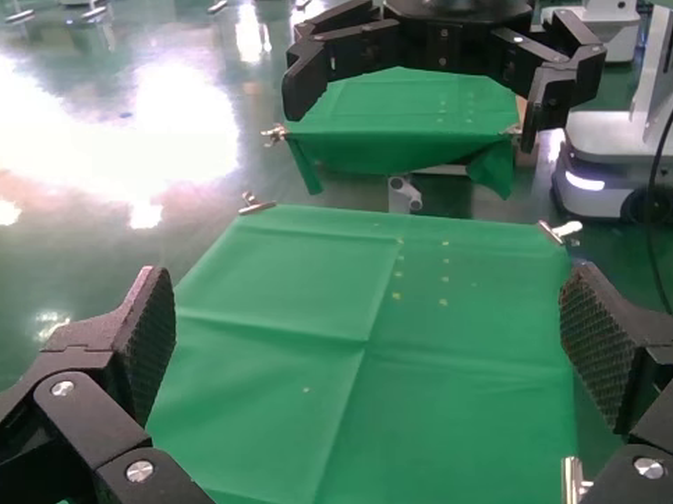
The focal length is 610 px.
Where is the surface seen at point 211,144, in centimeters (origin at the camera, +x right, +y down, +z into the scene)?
(-69.7, -60.0, 335.8)

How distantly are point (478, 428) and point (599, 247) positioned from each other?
181.0 cm

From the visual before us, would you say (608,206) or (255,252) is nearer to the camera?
(255,252)

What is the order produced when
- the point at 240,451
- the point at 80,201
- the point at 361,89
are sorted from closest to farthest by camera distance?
the point at 240,451
the point at 361,89
the point at 80,201

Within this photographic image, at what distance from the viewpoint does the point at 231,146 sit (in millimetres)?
3334

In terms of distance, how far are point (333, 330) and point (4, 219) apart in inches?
92.13

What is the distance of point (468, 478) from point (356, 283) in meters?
0.389

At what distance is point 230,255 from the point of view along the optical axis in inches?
41.33

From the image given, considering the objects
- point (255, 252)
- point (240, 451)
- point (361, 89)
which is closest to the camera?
point (240, 451)

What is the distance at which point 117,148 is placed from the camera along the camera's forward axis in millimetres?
3333

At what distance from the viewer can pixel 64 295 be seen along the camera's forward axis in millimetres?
2213

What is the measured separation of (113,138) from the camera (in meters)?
3.432

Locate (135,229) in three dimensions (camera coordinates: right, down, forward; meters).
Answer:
(-0.870, -0.100, 2.616)

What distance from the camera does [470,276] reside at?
1007 millimetres

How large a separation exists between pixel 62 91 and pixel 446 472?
422.8 centimetres

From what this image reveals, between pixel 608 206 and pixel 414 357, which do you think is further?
pixel 608 206

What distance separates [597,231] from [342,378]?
1.927 metres

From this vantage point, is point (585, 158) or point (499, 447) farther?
point (585, 158)

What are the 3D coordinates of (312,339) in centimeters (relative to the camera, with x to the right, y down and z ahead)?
(-3.4, 12.5, 87.0)

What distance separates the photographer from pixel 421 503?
2.118ft

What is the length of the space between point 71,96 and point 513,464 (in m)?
4.090

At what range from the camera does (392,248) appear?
3.525ft

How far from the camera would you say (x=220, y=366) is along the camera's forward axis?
81.9 centimetres
